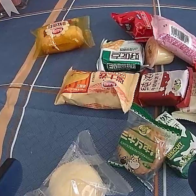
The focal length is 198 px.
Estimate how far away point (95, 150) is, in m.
0.211
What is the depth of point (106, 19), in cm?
36.6
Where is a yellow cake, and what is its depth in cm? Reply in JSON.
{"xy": [61, 36], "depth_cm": 30.5}
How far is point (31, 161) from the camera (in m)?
0.235
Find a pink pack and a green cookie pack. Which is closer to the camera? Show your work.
Pink pack: pixel (180, 40), depth ≈ 24.2 cm
Green cookie pack: pixel (141, 148), depth ≈ 19.2 cm
Depths: 19.2 < 24.2
Closer: green cookie pack
